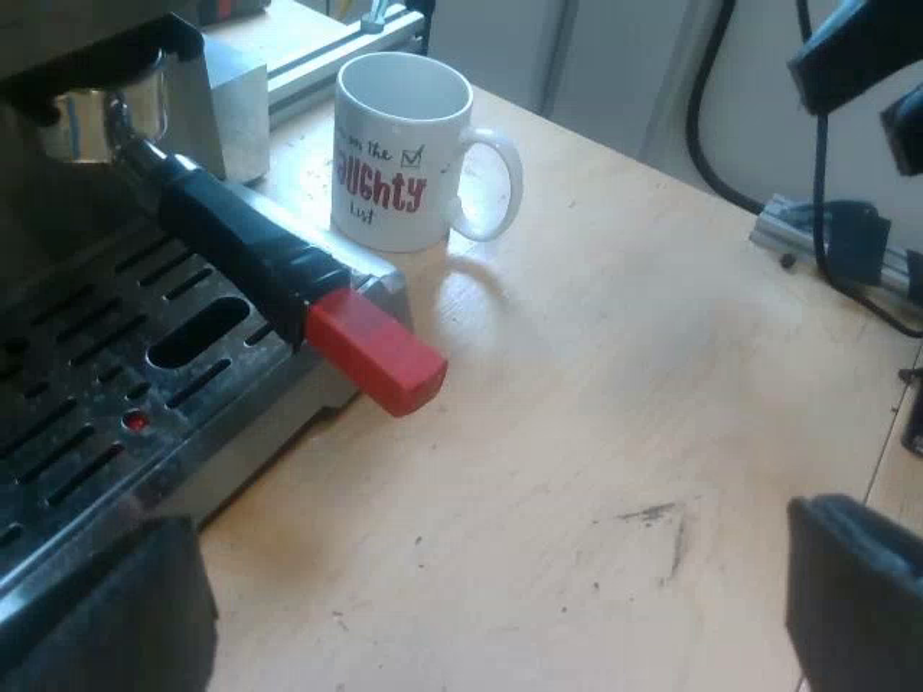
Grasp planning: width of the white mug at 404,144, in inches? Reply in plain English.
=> The real-world width of the white mug at 404,144 is close to 4.3 in.
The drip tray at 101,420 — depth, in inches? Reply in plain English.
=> The depth of the drip tray at 101,420 is 14.1 in.
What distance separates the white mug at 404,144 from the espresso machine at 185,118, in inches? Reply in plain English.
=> The 3D distance between the white mug at 404,144 and the espresso machine at 185,118 comes to 4.7 in.
